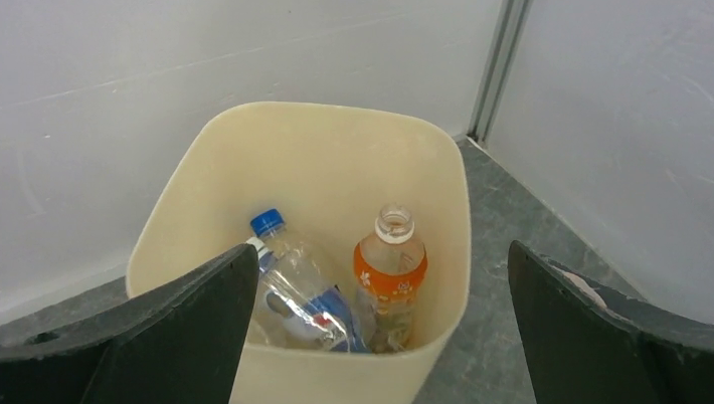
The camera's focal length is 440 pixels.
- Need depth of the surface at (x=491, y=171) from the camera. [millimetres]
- 689 millimetres
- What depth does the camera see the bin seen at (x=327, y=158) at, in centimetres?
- 39.8 centimetres
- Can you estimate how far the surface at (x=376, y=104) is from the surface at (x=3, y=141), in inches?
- 16.3 inches
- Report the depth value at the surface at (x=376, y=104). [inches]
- 24.4 inches
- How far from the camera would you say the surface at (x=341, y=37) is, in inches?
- 20.4 inches
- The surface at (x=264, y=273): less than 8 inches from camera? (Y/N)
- N
